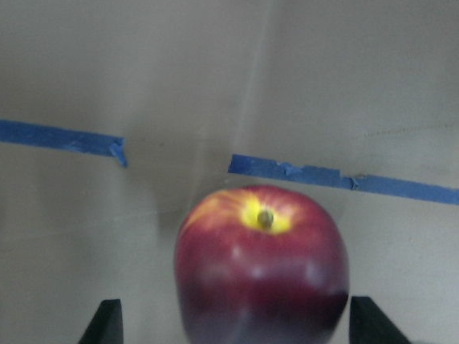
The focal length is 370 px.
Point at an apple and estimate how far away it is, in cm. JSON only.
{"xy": [261, 261], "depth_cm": 13.2}
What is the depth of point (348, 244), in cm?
20.9
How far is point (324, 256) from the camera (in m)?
0.145
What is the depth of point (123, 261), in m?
0.189
